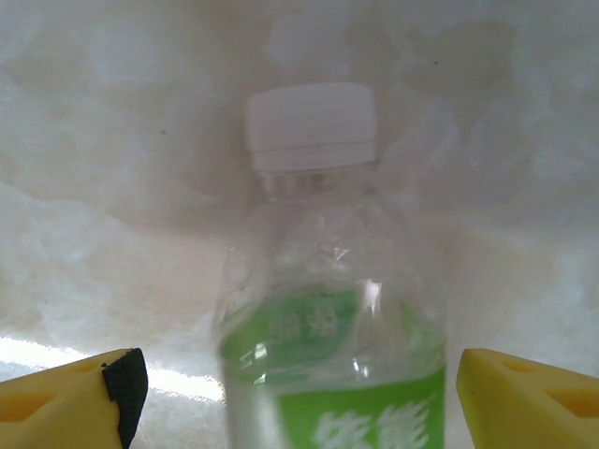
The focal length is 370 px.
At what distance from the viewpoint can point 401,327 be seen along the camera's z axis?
0.394 feet

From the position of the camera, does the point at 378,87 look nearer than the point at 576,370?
Yes

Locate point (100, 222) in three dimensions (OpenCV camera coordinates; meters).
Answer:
(-0.068, -0.002, 0.126)

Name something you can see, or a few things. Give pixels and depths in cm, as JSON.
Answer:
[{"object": "green-labelled bottle", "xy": [328, 365], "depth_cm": 10.8}]

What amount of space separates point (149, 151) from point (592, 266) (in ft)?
0.541

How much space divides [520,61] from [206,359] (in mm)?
151

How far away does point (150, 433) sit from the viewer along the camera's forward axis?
0.144 meters

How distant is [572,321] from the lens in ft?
0.460

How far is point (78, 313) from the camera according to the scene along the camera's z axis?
5.21 inches

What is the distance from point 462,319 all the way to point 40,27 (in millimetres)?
173

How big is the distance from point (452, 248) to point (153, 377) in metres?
0.121

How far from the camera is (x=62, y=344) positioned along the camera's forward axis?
0.135m

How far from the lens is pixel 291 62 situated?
11.8 cm

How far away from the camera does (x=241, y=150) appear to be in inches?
4.83

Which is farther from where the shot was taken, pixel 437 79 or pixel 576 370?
pixel 576 370

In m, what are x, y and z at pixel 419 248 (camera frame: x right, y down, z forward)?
(0.043, 0.007, 0.132)

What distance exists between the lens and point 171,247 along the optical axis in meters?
0.129
